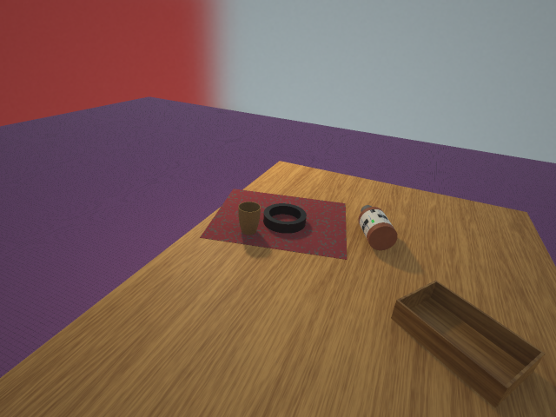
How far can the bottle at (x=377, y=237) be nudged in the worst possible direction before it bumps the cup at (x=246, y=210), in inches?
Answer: 9.1
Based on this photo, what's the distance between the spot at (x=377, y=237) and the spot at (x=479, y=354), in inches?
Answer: 10.9
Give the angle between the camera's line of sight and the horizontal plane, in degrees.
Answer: 28
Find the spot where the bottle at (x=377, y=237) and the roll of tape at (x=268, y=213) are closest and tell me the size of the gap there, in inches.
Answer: 4.8
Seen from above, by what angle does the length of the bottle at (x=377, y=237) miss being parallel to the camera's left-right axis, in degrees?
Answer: 87
